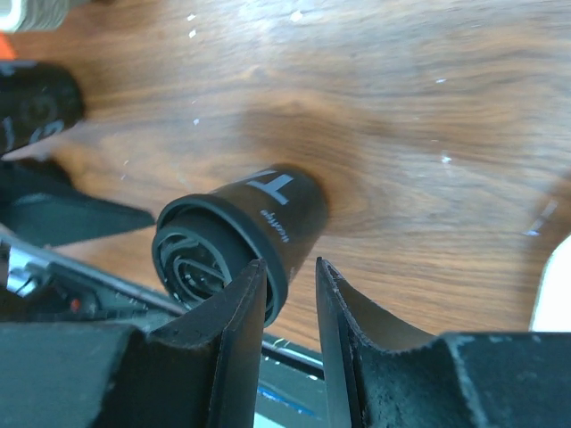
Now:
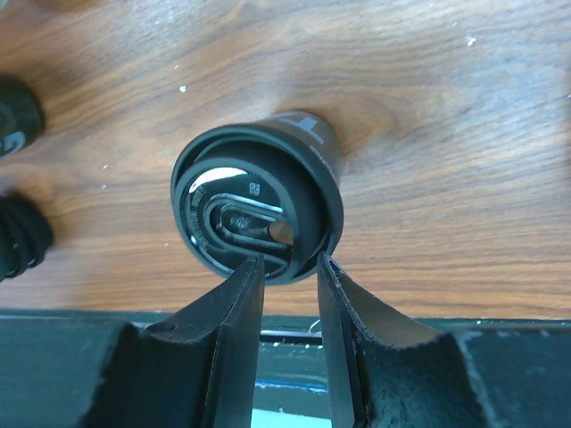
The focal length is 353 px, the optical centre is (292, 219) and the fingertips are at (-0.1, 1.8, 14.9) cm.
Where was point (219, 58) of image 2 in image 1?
[229, 106]
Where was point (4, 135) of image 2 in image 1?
[46, 123]
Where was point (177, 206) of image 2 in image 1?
[156, 248]
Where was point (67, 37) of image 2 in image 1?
[111, 50]
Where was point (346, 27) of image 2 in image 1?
[339, 114]
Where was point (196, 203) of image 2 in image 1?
[167, 256]
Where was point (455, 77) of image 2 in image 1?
[427, 185]
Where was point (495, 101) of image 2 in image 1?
[459, 216]
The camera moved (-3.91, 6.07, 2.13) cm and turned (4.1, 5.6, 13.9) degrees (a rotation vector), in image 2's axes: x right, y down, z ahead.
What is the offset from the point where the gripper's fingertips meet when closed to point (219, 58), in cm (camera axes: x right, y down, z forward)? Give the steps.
In image 1: (229, 106)
Lens distortion: small
Corrected for the turn = (229, 106) rotated by (-4.1, -5.6, -13.9) degrees = (172, 153)
Shift in y = 153 - 58 = 95 px
Pixels from centre = 153 - 219 = -66 px
Depth = (focal length × move down - pixels from centre × move ahead) / shift = (353 × 6.07 - (-66) × 2.13) / 95 = (2142.71 - (-140.58)) / 95 = 2283.29 / 95 = 24.0 cm
Right of the camera ≈ -5.0 cm
Down from the camera ≈ -11.1 cm
From the fingertips = (right, down, depth) - fingertips = (-5.0, -11.1, 24.0) - (-0.1, 1.8, 14.9) = (-4.9, -12.9, 9.1) cm
Is that point where the fingertips would close? no
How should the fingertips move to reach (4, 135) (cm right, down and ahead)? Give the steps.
In image 1: (46, 123)
Lens distortion: small
Corrected for the turn = (46, 123) rotated by (-4.1, -5.6, -13.9) degrees = (-20, 213)
Shift in y = 213 - 135 = 78 px
Pixels from centre = 213 - 219 = -6 px
Depth = (focal length × move down - pixels from centre × move ahead) / shift = (353 × 6.07 - (-6) × 2.13) / 78 = (2142.71 - (-12.78)) / 78 = 2155.49 / 78 = 27.6 cm
Right of the camera ≈ -22.9 cm
Down from the camera ≈ -6.7 cm
From the fingertips = (right, down, depth) - fingertips = (-22.9, -6.7, 27.6) - (-0.1, 1.8, 14.9) = (-22.8, -8.5, 12.7) cm
Is that point where the fingertips would close? no
